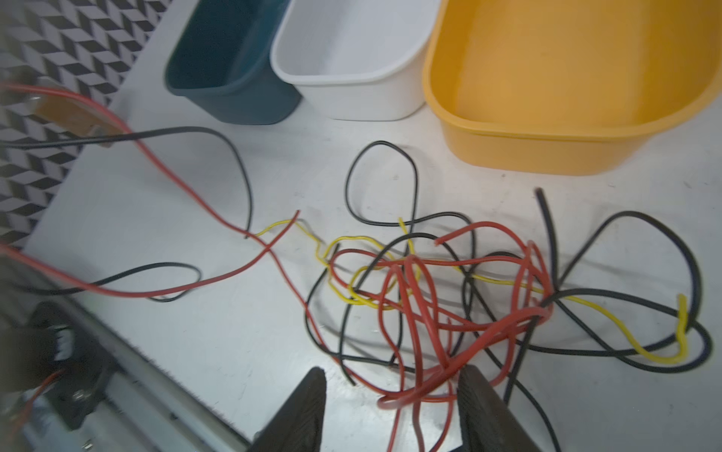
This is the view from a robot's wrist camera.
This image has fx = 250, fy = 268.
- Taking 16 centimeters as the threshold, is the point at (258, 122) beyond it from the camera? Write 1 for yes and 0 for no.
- 1
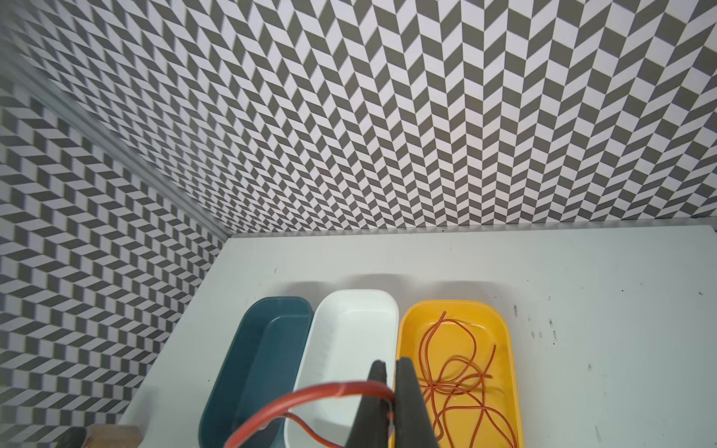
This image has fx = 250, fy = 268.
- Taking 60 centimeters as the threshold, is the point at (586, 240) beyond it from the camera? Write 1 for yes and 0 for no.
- 0
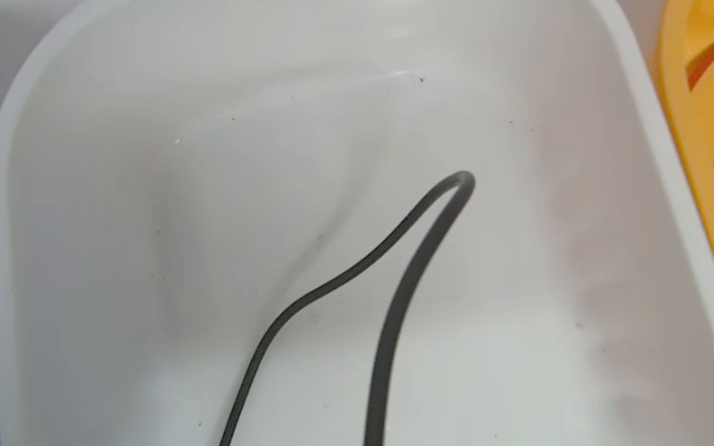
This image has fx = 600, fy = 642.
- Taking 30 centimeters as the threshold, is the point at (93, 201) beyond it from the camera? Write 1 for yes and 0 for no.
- 0
